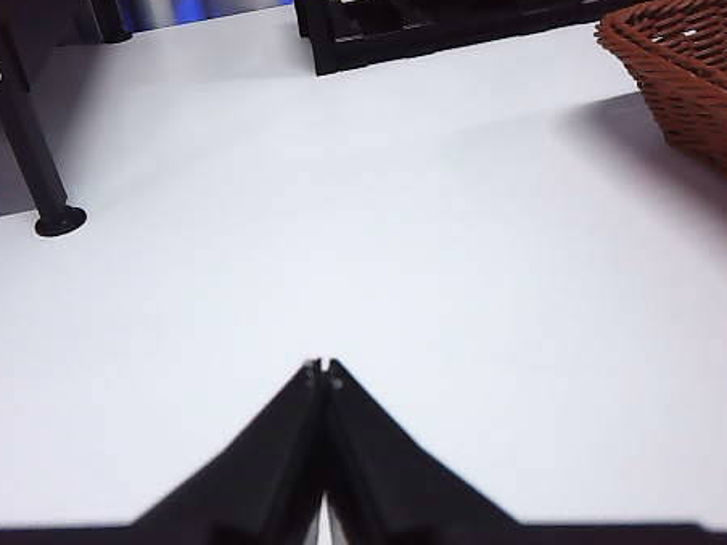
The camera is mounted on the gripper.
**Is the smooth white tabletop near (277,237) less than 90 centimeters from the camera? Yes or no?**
Yes

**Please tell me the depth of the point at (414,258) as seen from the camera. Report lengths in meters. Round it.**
0.35

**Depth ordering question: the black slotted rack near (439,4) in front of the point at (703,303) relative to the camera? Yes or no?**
No

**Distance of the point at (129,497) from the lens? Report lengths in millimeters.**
254

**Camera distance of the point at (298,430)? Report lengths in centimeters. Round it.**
10

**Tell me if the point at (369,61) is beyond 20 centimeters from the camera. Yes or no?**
Yes

